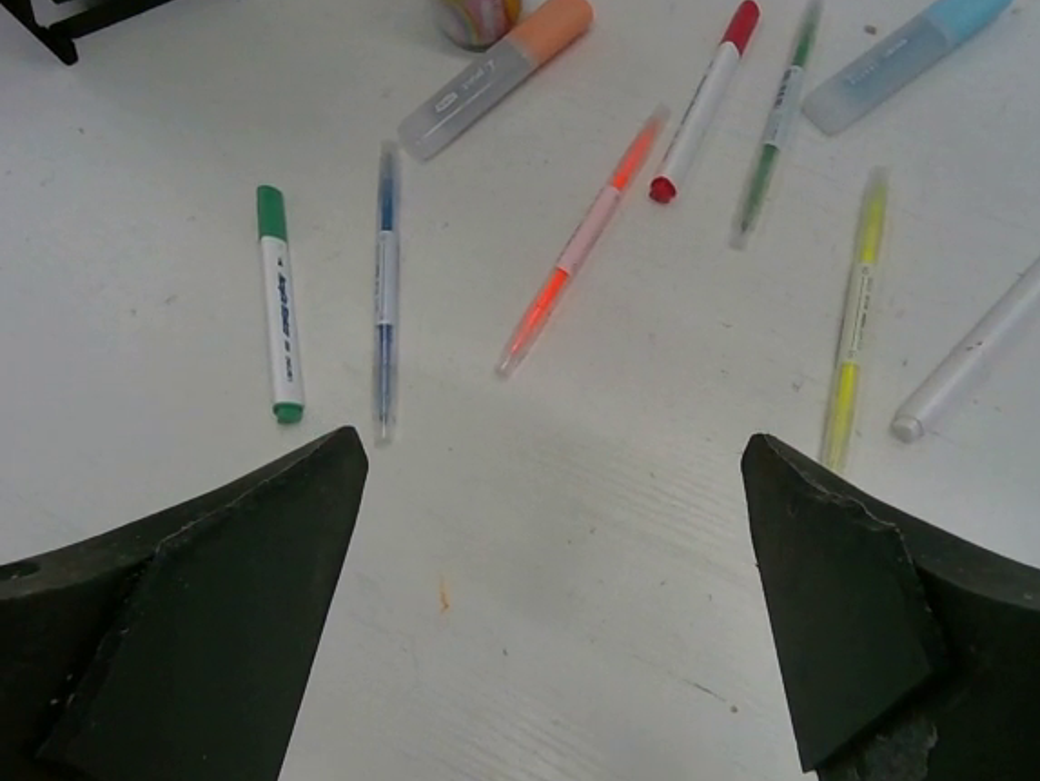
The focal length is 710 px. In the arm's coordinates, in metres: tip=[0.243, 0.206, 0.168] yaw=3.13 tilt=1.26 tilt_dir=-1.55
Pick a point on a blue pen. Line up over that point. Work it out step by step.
Blue pen: pixel (389, 162)
Going straight down, the gripper lands at: (601, 546)
Offset right in the image ≈ -0.107 m
Offset up in the image ≈ 0.188 m
Image right, in the arm's axes = (cos(yaw), sin(yaw)) = (cos(3.13), sin(3.13)) = (-1.000, 0.012)
Image up, in the arm's axes = (-sin(yaw), cos(yaw)) = (-0.012, -1.000)
Move = offset right × image right + offset up × image up = -0.107 × (-1.000, 0.012) + 0.188 × (-0.012, -1.000) = (0.105, -0.189) m
New position = tip + move = (0.243, 0.206) + (0.105, -0.189) = (0.348, 0.017) m
Length of the move = √(0.105² + (-0.189)²) = 0.216 m
Already lined up (within 0.02 m)? 0.216 ≥ 0.02, so no
